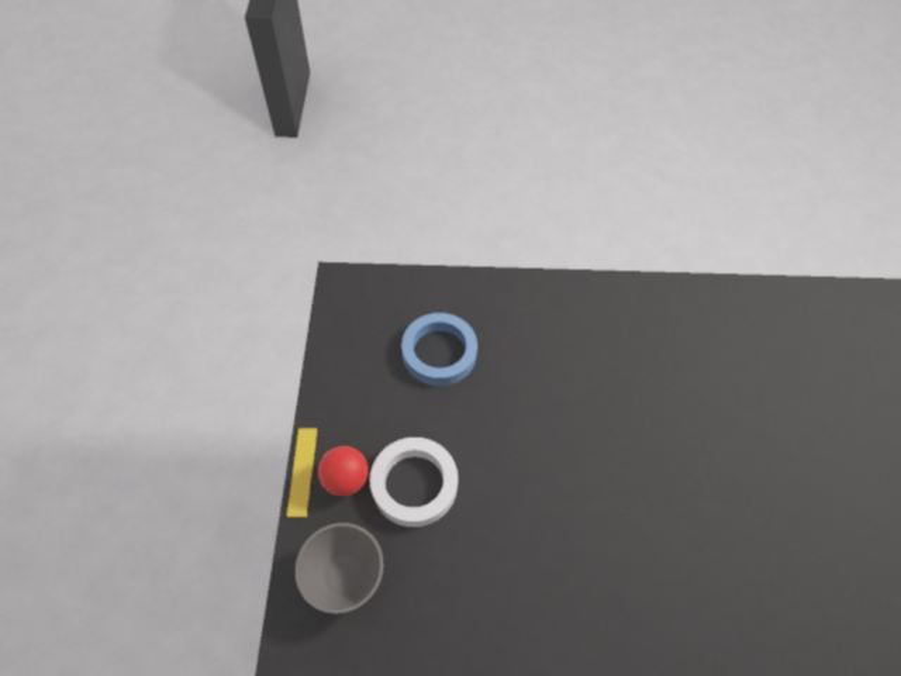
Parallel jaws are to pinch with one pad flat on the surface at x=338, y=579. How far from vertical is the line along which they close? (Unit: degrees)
0
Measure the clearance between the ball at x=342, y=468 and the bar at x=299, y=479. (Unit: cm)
2
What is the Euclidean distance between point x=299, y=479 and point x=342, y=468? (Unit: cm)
8
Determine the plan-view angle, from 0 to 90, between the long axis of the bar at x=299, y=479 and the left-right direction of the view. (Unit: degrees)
89
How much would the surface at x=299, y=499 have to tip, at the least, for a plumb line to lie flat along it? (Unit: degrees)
89
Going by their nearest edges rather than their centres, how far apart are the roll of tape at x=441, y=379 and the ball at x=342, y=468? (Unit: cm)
14
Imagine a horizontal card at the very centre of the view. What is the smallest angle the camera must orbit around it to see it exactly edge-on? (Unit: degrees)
58
